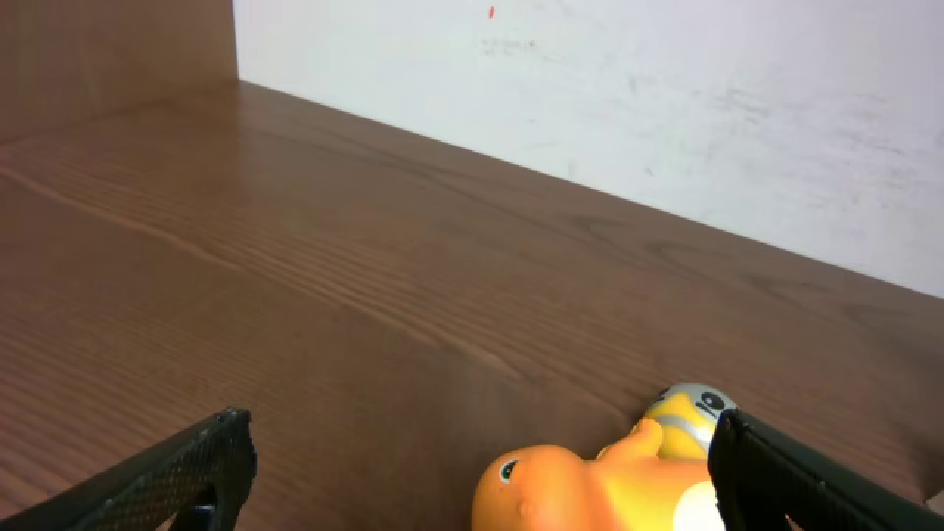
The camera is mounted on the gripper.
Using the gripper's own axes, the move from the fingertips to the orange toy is 69 mm right, 109 mm down and 74 mm forward.
